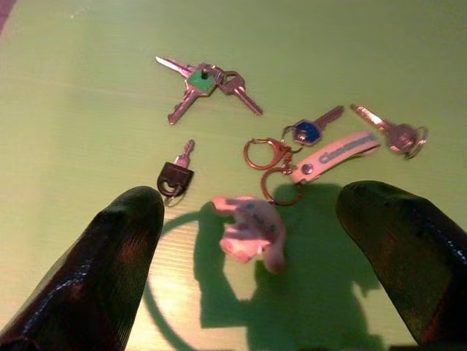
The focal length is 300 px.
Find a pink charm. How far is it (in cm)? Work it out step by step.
Position in the image: (252, 231)
Opposite edges: (223, 234), (286, 234)
Size in pixels = 286 - 223 = 63 px
Actual size ~ 3.5 cm
Depth = focal length * actual size / size in pixels = 300 * 3.5 / 63 = 16.7 cm
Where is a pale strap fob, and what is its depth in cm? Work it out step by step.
Position in the image: (336, 154)
Opposite edges: (291, 177), (374, 135)
Size in pixels = sqrt((374 - 291)**2 + (177 - 135)**2) = 93 px
Actual size ~ 6.2 cm
Depth = focal length * actual size / size in pixels = 300 * 6.2 / 93 = 20.0 cm
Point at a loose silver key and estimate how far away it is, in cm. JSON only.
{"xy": [387, 131], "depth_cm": 20.4}
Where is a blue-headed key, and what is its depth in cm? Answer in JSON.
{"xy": [310, 131], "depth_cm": 20.2}
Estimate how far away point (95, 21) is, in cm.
23.0
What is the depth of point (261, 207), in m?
0.17
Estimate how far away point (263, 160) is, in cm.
19.7
